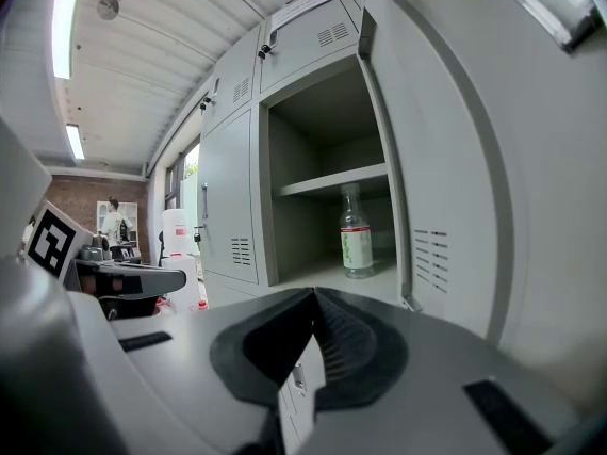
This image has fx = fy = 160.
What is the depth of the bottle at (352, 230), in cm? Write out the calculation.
True size ~ 5.8 cm
Endpoints: (341, 232), (370, 229)
Size in pixels = sqrt((370 - 341)**2 + (232 - 229)**2) = 29 px
Distance from the camera = focal length * true size / size in pixels = 160 * 5.8 / 29 = 32.0 cm
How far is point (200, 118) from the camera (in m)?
1.722
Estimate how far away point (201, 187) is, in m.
0.448
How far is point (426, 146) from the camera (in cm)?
12.5
